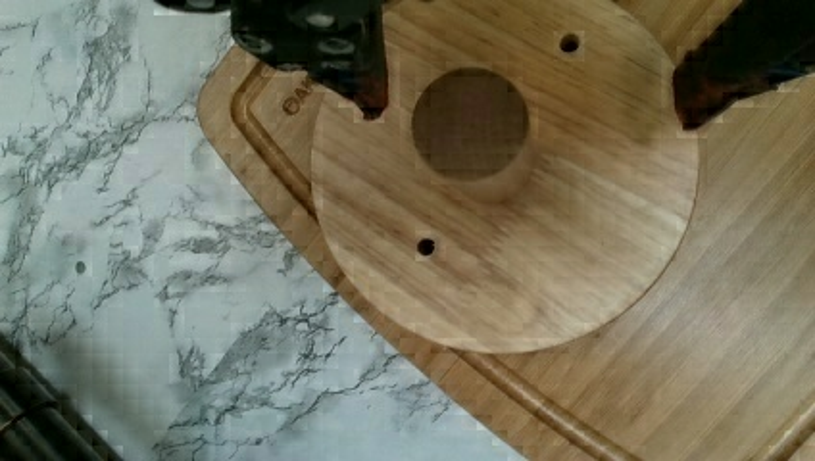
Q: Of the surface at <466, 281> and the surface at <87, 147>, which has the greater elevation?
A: The surface at <466, 281>
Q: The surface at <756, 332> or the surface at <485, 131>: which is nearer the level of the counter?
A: The surface at <756, 332>
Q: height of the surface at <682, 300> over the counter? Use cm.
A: 1.7 cm
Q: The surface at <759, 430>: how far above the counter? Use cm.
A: 1.6 cm
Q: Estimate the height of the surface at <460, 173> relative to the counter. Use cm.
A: 10.8 cm
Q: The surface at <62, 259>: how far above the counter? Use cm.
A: 0.0 cm
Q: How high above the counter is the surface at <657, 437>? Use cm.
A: 1.6 cm
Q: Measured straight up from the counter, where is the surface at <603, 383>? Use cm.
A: 1.7 cm
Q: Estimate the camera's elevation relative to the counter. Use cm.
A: 26.1 cm
